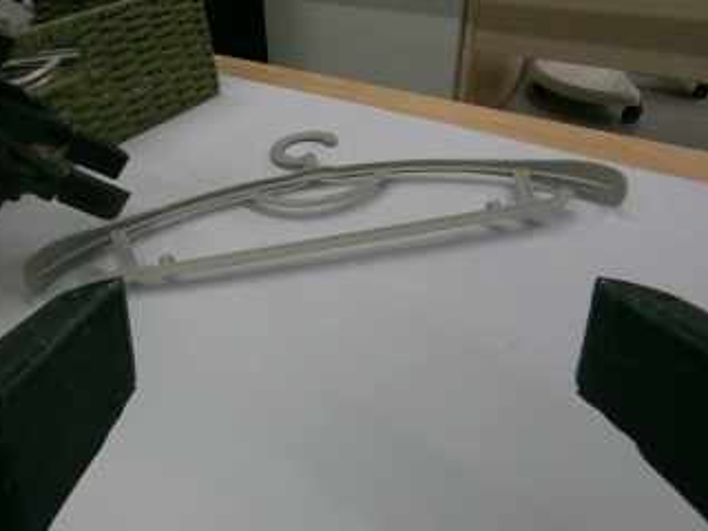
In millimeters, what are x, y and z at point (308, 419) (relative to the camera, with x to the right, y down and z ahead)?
(-23, 76, 238)

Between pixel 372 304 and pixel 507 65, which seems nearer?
pixel 372 304

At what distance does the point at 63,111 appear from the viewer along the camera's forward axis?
1.344ft

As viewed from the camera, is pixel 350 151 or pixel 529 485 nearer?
pixel 529 485

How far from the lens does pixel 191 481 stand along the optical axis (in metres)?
0.214

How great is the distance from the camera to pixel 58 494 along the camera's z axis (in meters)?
0.068

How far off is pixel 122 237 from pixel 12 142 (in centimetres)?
9.3

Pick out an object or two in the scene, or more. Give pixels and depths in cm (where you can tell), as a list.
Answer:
- hanger (341, 217)
- basket (142, 51): 45.3 cm

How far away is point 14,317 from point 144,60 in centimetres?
28.9

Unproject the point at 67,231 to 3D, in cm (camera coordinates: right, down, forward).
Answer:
(-22.7, -2.7, 36.0)

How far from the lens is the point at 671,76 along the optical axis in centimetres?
124.2

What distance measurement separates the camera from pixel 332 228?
13.86 inches

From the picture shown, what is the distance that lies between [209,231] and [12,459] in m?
0.307

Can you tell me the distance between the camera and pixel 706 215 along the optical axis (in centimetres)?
34.9

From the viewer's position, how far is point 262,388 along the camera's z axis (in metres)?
0.251

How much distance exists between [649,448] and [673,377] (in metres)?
0.014

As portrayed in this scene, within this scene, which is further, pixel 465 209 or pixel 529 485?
pixel 465 209

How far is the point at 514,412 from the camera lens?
0.239 meters
